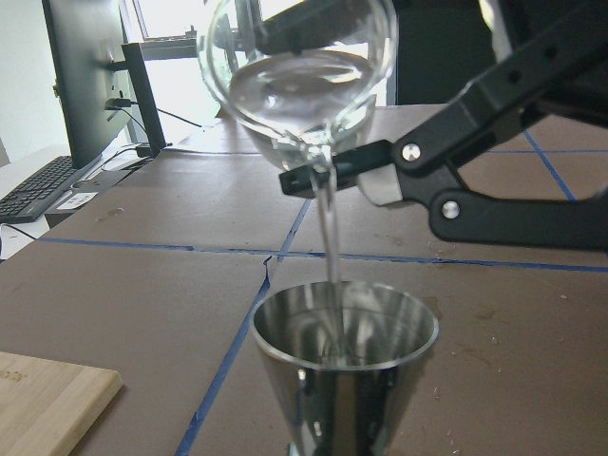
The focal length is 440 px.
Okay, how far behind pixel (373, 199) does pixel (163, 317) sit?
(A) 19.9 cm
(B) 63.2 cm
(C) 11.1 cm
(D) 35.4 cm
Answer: (D) 35.4 cm
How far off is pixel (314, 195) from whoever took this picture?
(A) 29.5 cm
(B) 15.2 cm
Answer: (B) 15.2 cm
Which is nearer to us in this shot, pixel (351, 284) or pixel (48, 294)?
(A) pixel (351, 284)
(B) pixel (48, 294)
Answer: (A) pixel (351, 284)
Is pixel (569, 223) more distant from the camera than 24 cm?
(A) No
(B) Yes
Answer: (A) No
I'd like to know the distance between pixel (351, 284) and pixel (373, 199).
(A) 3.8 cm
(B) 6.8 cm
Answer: (B) 6.8 cm
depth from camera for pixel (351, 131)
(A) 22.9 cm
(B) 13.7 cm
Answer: (B) 13.7 cm
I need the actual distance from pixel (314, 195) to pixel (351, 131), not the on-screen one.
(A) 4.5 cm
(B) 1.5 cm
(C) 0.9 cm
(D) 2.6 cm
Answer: (D) 2.6 cm
